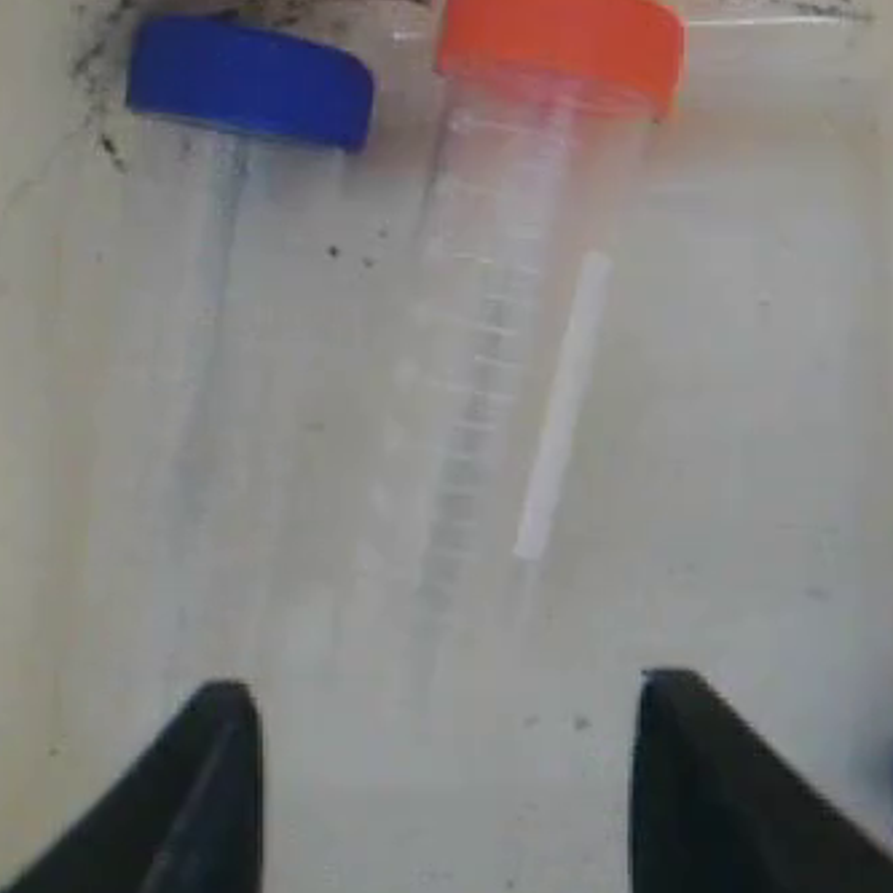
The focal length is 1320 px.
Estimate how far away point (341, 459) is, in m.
0.211
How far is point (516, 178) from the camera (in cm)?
20.6
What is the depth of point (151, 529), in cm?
21.4
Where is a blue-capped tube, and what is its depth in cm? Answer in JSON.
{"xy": [248, 81], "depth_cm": 18.5}
